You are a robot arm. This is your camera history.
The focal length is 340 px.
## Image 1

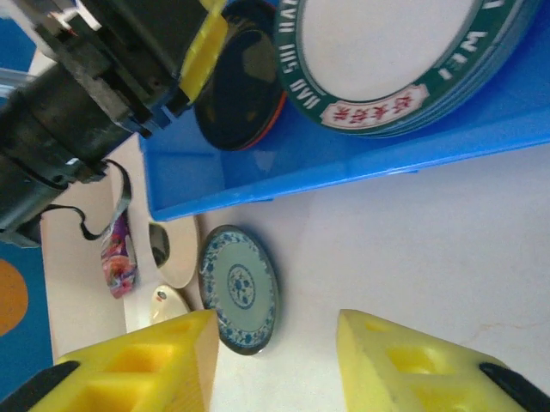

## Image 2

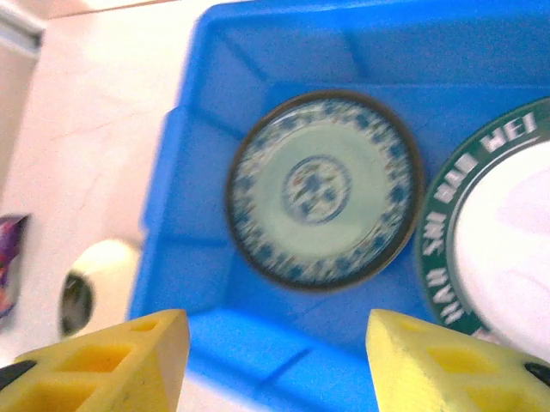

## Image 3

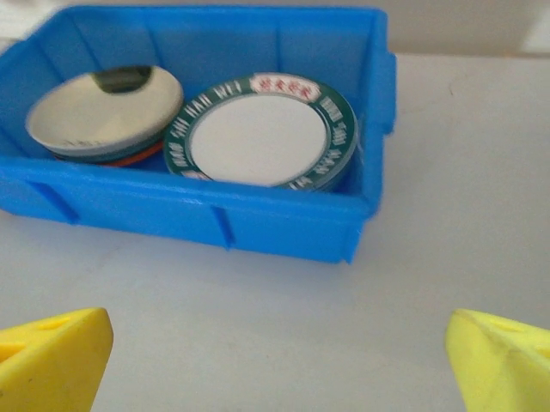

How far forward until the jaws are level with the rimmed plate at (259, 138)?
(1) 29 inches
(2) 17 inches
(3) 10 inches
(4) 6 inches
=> 3
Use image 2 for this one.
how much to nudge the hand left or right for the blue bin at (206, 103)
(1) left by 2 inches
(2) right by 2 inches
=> 1
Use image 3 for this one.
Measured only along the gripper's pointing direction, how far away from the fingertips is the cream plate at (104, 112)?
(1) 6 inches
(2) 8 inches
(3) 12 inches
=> 3
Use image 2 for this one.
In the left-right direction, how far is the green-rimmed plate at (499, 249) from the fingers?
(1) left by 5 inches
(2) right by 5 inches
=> 2
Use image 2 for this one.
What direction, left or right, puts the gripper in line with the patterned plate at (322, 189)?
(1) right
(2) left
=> 1
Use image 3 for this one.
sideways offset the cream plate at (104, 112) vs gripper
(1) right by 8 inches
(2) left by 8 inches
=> 2
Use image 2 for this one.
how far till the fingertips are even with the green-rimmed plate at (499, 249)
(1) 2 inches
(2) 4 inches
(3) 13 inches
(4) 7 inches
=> 2
